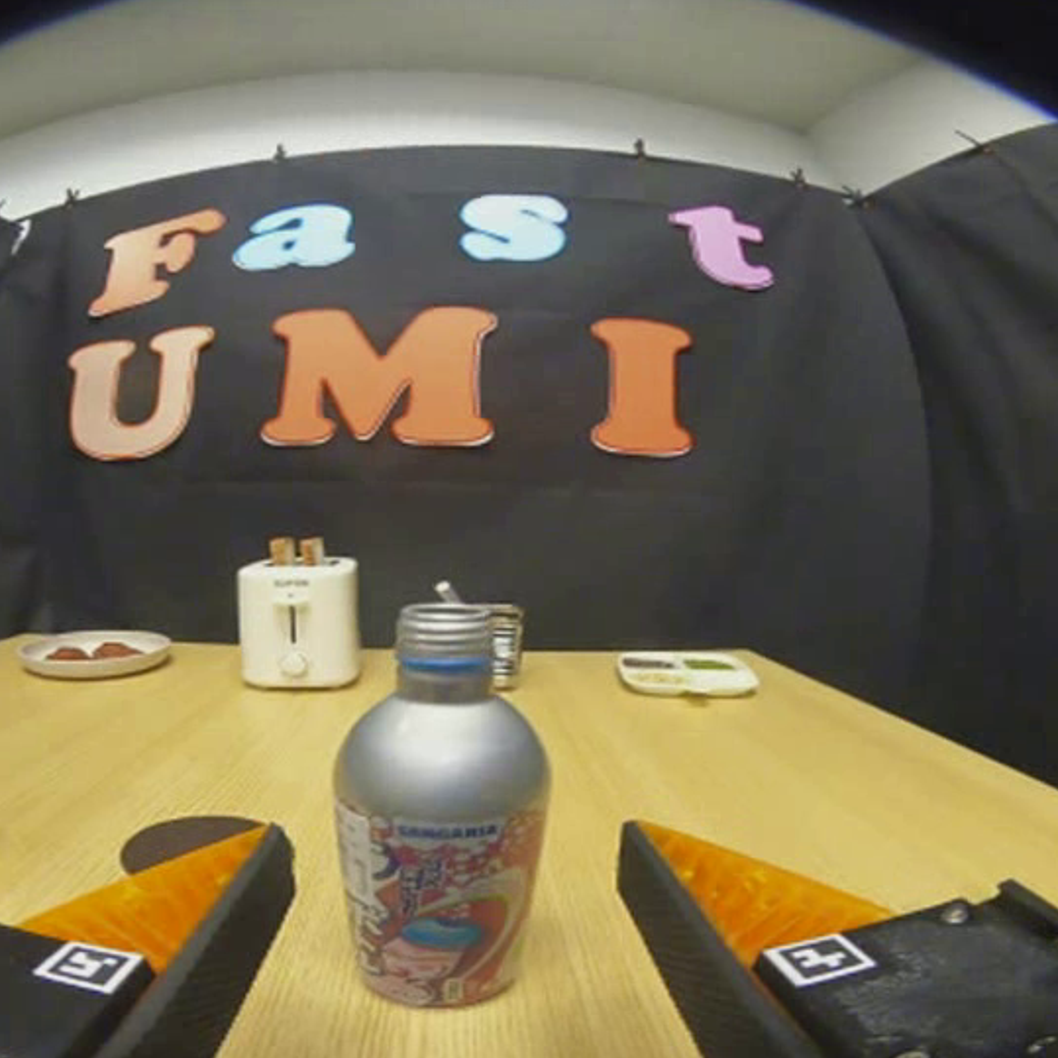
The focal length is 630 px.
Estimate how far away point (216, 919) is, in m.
0.097
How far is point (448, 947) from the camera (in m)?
0.190
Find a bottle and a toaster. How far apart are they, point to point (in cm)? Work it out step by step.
Bottle: at (442, 809), depth: about 17.7 cm
Toaster: at (297, 623), depth: about 72.2 cm
Difference in the image plane: about 16.9 cm
Depth difference = 72.2 - 17.7 = 54.5 cm
Total distance = sqrt(difference in the image plane^2 + depth difference^2) = sqrt(16.9^2 + 54.5^2) = 57.1 cm
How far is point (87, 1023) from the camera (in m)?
0.053
